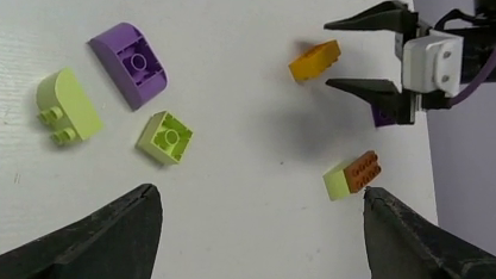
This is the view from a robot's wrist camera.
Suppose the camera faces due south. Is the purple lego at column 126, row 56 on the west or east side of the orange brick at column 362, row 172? East.
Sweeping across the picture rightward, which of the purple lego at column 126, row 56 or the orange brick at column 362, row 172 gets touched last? The orange brick.
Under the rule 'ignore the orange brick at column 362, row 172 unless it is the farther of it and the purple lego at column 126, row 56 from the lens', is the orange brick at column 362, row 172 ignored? No.
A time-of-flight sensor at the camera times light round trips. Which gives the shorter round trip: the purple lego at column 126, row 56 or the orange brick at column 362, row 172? The purple lego.
